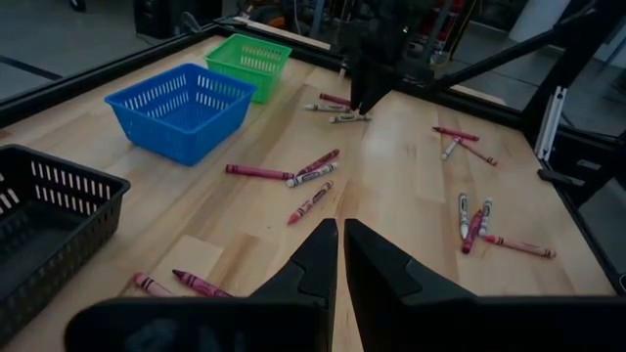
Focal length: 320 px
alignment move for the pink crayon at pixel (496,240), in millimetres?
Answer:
right: 210 / down: 146
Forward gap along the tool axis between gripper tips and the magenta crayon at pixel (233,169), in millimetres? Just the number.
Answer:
262
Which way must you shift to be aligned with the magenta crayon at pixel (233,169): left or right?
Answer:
left
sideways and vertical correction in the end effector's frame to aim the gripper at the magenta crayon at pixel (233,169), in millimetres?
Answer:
left: 109 / down: 63
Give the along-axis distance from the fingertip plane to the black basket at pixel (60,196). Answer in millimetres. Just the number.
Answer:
158
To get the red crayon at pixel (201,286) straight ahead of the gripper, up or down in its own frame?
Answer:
down
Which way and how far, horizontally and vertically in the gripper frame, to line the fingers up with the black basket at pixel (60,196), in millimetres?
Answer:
left: 236 / down: 53
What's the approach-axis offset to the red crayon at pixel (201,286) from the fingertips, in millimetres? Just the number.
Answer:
116
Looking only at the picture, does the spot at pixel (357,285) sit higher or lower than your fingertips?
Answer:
lower
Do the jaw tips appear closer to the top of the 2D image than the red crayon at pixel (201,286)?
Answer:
yes
